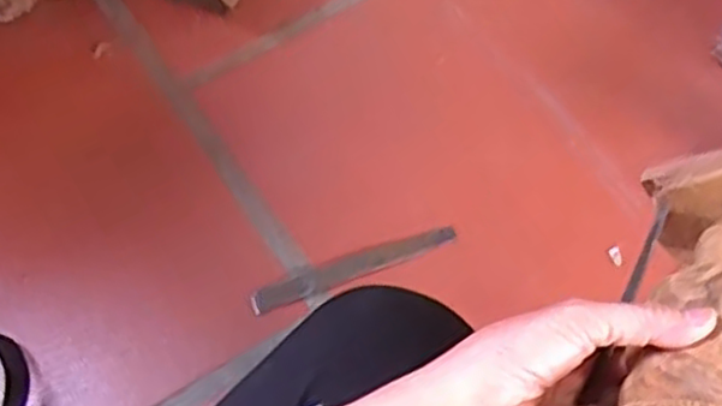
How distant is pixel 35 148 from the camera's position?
73.7 cm

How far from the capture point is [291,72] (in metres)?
0.74

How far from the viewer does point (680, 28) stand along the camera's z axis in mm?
724

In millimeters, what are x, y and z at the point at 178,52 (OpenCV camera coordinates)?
(-157, -129, 756)

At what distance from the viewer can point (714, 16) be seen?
72.5cm

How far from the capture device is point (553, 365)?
1.188ft

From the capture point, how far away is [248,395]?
0.45 meters

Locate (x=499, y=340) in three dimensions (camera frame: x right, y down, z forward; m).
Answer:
(0.061, 0.061, 0.365)

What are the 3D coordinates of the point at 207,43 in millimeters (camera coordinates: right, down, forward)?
(-133, -137, 759)

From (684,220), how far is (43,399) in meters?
0.44

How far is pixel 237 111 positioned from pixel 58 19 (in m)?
0.17

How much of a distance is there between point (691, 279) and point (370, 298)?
165 millimetres

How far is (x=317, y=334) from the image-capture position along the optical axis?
1.505 feet

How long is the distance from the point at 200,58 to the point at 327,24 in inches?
4.51

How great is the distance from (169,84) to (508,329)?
1.543 ft

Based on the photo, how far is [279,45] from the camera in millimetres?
755

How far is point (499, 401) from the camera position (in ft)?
1.18
